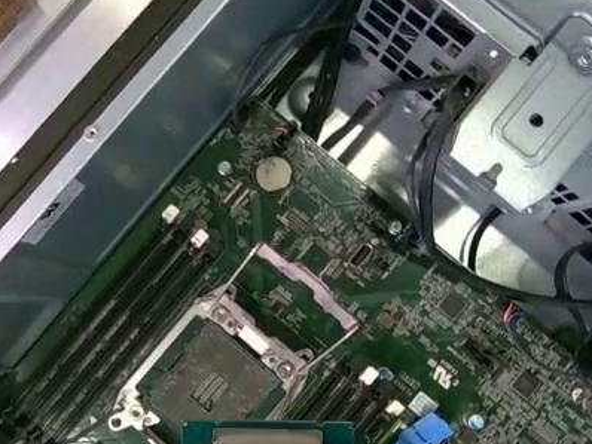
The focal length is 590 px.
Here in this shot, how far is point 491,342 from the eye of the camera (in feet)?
1.095

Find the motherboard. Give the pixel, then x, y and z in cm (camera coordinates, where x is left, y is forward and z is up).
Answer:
(473, 388), at (-9.7, 32.9, -9.2)

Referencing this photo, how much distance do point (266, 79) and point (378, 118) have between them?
70 millimetres

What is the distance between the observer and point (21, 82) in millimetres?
351

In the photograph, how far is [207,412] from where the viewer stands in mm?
311

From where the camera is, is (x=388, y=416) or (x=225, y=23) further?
(x=388, y=416)

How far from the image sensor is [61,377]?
12.03 inches

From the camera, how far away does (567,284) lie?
0.357 meters

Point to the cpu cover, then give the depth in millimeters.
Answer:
(327, 294), 327 millimeters

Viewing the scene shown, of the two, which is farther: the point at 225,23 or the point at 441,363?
the point at 441,363

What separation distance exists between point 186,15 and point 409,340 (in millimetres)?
217

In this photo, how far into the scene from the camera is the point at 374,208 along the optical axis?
0.338 metres

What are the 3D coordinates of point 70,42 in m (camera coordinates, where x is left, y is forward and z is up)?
(0.139, 0.357, 0.111)

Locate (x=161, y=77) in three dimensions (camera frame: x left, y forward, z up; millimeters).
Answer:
(42, 185, 45)

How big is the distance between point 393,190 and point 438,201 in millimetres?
27

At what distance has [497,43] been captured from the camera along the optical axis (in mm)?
272

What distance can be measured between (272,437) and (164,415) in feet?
0.565

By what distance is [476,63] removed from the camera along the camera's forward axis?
0.293 meters

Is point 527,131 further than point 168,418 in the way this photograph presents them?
No
